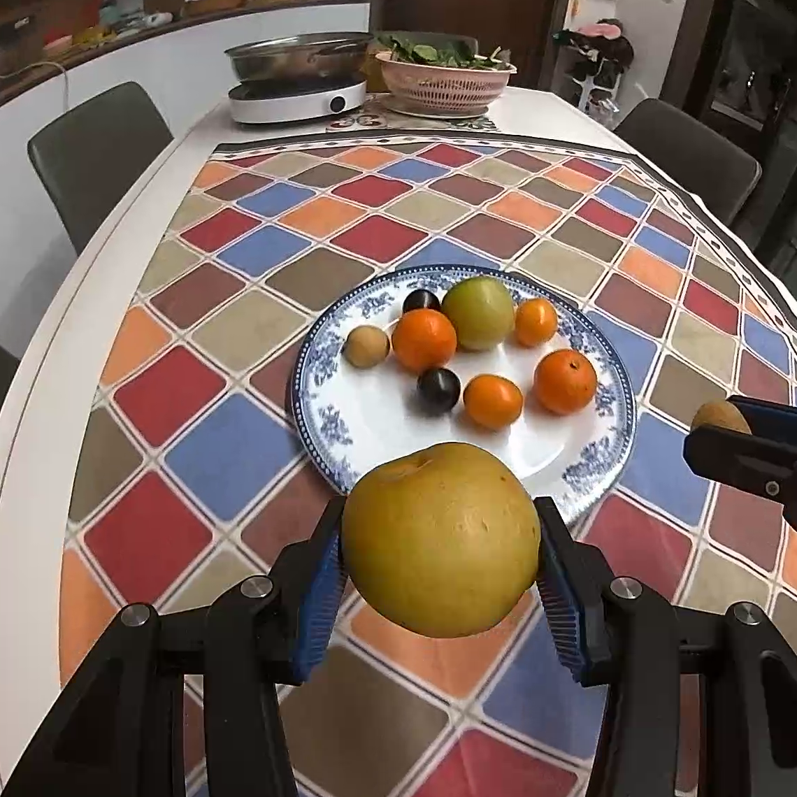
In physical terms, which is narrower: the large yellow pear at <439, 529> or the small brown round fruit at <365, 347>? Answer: The small brown round fruit.
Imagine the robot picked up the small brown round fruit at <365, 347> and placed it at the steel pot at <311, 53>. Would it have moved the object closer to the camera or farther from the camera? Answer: Farther.
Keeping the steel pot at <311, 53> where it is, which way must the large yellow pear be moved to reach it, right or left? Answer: Left.
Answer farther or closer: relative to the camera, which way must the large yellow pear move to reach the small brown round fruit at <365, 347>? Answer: Farther.
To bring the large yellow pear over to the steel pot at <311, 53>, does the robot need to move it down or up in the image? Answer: Up.
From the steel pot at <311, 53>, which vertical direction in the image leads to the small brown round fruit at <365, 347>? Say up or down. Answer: Down.
